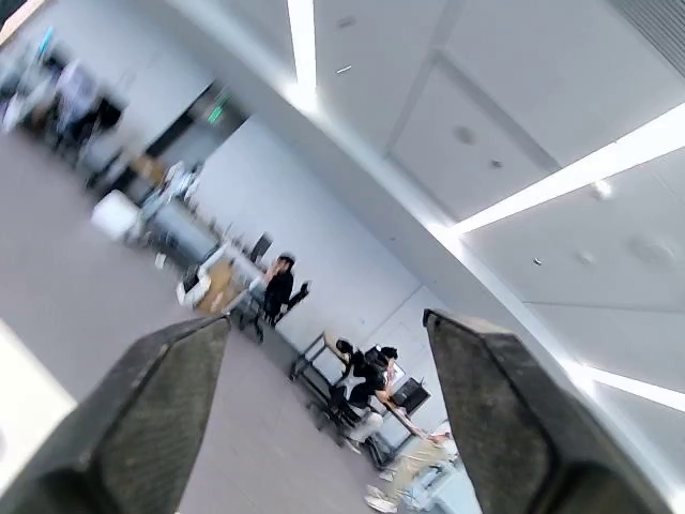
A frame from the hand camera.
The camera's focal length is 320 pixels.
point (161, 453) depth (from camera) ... 6.6 cm
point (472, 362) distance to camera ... 7.3 cm
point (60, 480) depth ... 4.6 cm
